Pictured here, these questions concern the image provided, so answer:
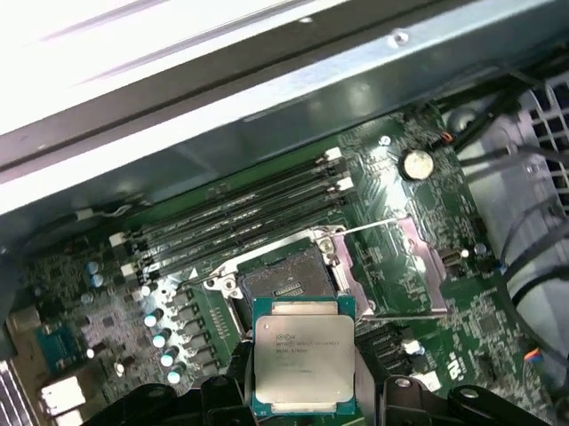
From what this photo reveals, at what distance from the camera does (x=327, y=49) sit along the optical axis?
9.0 cm

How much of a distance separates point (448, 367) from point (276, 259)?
143mm

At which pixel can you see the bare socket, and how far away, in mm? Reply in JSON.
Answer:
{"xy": [283, 280], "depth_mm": 239}

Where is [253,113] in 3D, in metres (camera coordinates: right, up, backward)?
(-0.008, 0.027, -0.091)

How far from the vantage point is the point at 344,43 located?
9.1 centimetres

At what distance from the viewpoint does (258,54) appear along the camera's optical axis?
0.291ft

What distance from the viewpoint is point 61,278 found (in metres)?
0.24

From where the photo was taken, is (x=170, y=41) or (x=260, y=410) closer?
(x=260, y=410)

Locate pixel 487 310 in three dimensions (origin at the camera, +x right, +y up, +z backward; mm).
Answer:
(144, -65, -246)

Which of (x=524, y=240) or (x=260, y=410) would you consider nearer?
(x=260, y=410)

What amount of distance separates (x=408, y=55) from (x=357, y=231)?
15.9cm

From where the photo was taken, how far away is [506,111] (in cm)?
25.9

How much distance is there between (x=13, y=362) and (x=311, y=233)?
195mm

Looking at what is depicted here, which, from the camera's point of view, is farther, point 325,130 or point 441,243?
point 441,243

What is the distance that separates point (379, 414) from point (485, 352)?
0.18 m

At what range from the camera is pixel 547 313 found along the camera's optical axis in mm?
259

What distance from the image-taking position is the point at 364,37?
9.1cm

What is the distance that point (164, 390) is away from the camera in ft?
0.35
